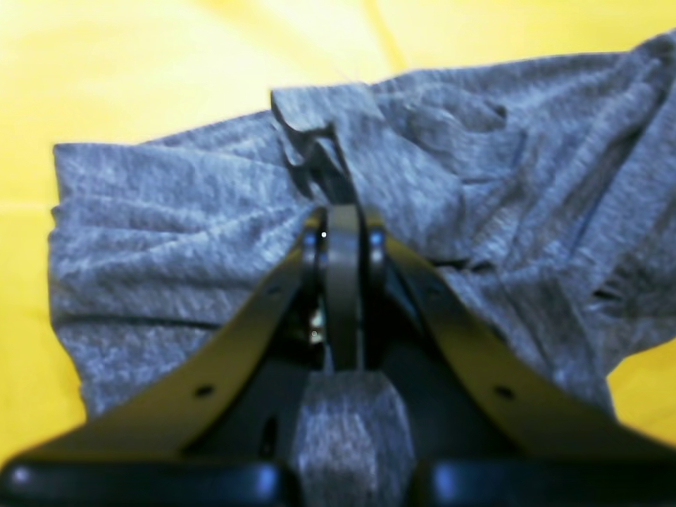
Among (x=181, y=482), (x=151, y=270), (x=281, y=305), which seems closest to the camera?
(x=181, y=482)

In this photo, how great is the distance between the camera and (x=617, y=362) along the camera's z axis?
0.166 metres

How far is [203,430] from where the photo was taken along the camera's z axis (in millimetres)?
53

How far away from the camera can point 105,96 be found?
173mm

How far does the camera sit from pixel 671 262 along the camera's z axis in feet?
0.525

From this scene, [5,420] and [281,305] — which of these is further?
[5,420]

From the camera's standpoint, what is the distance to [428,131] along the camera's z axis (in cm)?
17.1

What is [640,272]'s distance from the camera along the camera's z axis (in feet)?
0.520

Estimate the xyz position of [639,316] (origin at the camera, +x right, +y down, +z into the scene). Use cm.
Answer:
(14.2, 3.0, 16.8)

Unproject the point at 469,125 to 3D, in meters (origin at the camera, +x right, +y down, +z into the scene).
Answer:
(0.062, -0.060, 0.175)

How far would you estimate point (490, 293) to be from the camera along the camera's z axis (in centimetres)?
15.0

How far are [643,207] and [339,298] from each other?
5.80 inches

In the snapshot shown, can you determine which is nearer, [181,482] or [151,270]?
[181,482]

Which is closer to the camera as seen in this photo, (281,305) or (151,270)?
(281,305)

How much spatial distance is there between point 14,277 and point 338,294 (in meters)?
0.135

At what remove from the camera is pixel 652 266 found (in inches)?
6.21

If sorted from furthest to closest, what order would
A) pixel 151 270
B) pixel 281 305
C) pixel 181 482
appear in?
pixel 151 270, pixel 281 305, pixel 181 482

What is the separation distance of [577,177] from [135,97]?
196 millimetres

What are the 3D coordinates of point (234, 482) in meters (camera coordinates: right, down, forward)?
(-0.010, 0.022, 0.038)

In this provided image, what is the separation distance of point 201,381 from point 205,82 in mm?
156

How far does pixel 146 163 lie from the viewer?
0.160 m

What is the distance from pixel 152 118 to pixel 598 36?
0.246m

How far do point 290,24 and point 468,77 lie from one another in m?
0.092
